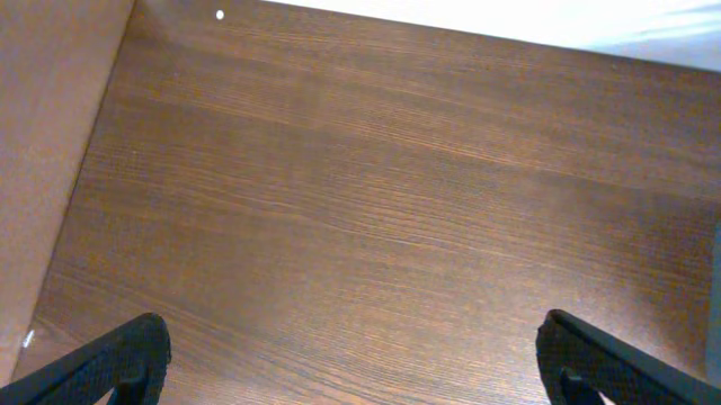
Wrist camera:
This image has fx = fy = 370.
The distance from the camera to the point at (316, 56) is 42.0 cm.
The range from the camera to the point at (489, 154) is 39.4 cm.
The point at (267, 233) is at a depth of 38.9 cm.
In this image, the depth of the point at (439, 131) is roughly 40.0 cm.
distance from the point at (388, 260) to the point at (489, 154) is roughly 15.8 cm
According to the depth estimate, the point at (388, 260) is 37.9 cm from the camera.
